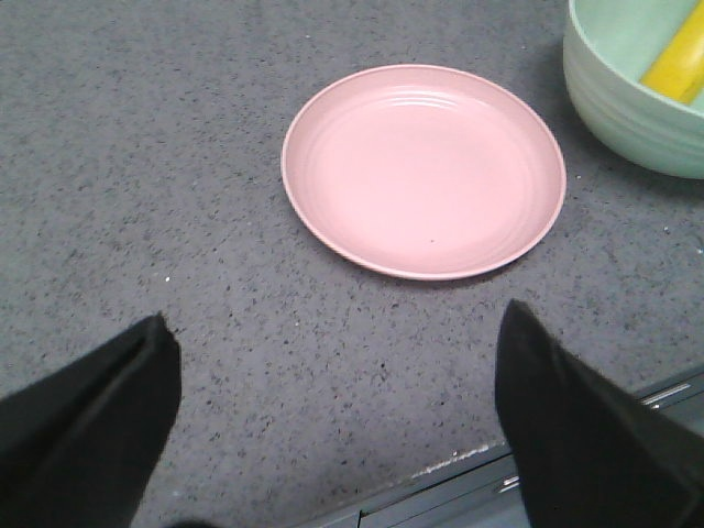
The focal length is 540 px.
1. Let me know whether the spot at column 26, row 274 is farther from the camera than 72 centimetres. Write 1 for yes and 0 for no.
0
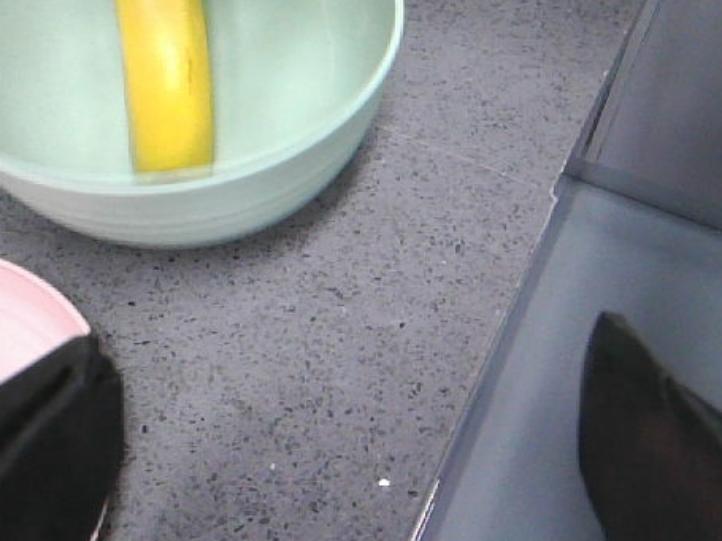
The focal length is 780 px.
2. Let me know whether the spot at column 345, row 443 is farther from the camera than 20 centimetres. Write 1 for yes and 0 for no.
1
